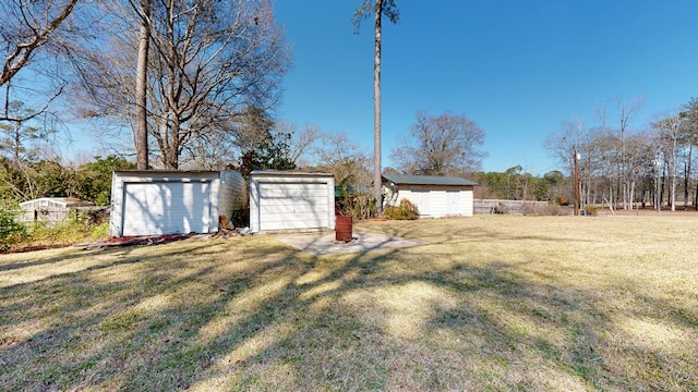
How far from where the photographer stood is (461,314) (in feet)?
9.29

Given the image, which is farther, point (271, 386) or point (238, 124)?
point (238, 124)

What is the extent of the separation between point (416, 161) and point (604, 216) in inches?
656

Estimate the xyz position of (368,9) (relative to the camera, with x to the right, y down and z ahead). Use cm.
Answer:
(103, -1005, 1409)

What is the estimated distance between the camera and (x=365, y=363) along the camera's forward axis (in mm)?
1995

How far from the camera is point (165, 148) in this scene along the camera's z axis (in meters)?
12.1

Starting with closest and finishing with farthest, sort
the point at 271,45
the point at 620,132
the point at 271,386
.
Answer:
1. the point at 271,386
2. the point at 271,45
3. the point at 620,132

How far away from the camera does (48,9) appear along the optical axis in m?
4.66

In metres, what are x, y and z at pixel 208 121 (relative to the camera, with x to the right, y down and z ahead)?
(-6.68, -3.56, 12.50)

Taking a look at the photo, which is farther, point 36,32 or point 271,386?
point 36,32

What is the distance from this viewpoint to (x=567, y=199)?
1256 inches

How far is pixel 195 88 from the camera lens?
38.9ft

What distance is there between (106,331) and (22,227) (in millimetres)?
7508

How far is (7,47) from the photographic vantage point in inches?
184

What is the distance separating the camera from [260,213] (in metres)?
9.05

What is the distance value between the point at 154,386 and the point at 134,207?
27.2ft

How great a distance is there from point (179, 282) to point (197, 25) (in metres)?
11.1

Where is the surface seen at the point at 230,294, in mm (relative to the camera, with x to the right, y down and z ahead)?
(-1538, 1283, 3410)

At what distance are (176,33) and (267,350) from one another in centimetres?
1286

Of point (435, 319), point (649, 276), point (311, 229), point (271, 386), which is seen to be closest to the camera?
point (271, 386)

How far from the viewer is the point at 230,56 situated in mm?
11523

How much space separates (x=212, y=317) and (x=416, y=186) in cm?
1454

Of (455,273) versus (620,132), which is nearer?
(455,273)
